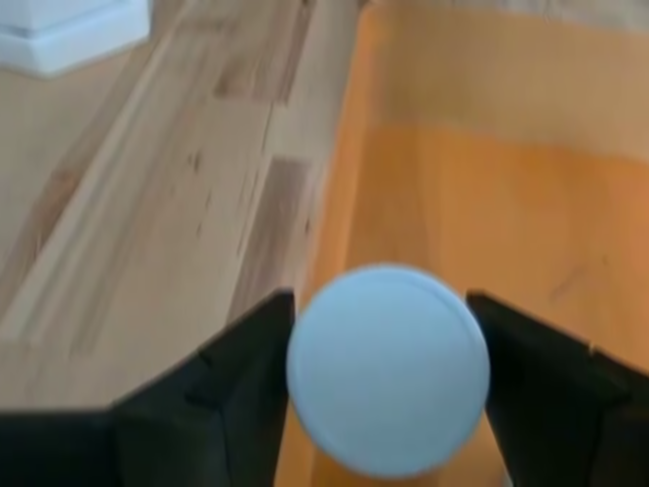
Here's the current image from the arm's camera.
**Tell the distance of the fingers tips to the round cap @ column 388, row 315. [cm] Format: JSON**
{"estimate_cm": 2.6}

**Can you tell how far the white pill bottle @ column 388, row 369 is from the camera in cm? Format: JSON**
{"estimate_cm": 8.1}

